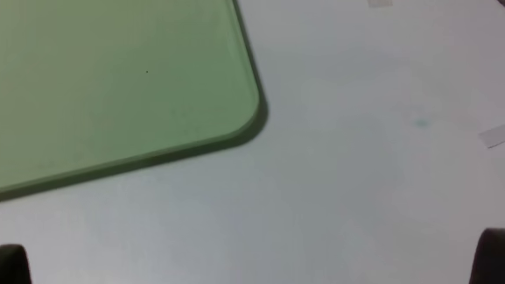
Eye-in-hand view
What lateral offset do the fingertips have to make up to be aligned with the tray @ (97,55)? (in inches) Answer in JSON. Use signs: + is left.

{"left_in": 4.5}

Would a 30 in advance of the TCP along its approach vector fall short of the tray? Answer in JSON.

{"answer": false}

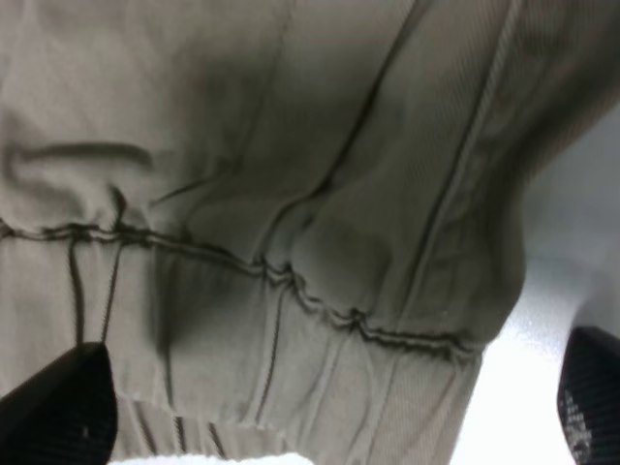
What lateral offset do the fingertips have to make up to be aligned with the cloth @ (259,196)? (in inches) Answer in JSON. Count left as positive.

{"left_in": 0.6}

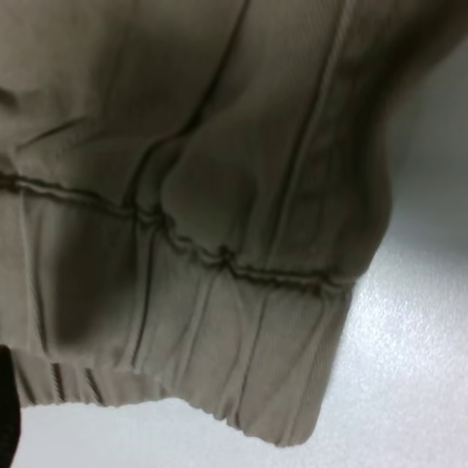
What lateral offset do the fingertips have to make up to be aligned with the cloth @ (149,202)? (in inches) Answer in JSON. Count left as positive.

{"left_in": 0.7}

